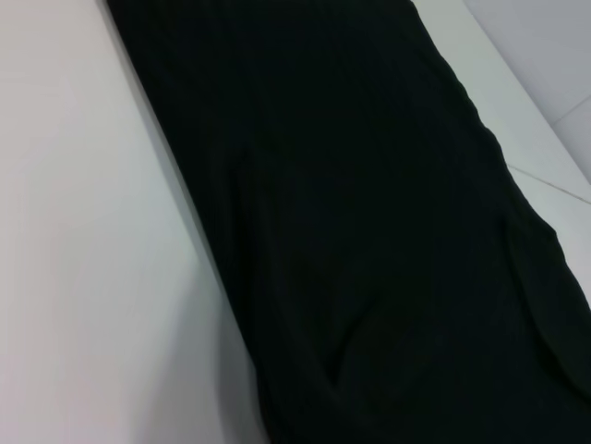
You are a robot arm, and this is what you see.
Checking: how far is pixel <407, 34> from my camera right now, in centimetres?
Its depth is about 67.9 centimetres.
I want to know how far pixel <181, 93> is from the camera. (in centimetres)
Looks like 31.4 centimetres.
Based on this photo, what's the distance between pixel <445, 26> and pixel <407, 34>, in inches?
Approximately 9.5 inches.
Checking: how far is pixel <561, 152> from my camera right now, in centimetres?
91.6 centimetres or so.
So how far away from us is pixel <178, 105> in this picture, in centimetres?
The depth is 30.6 centimetres.
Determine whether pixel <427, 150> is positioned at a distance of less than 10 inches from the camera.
No
